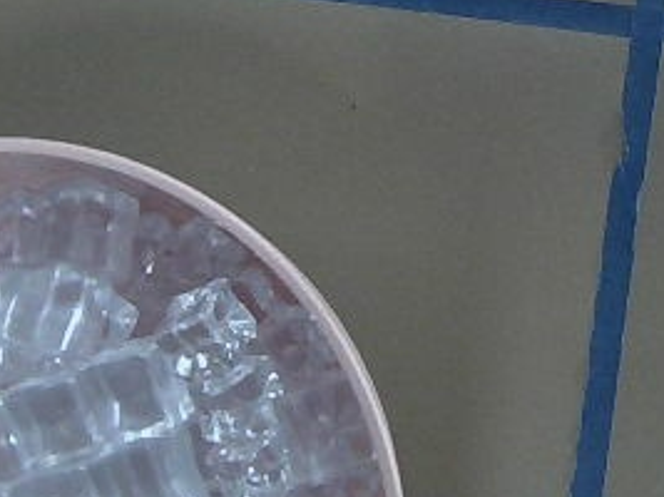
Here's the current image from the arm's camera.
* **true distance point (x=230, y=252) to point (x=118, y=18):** 0.102 metres.
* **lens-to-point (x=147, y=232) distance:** 0.332 metres.
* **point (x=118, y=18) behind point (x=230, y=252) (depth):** 0.053 metres.
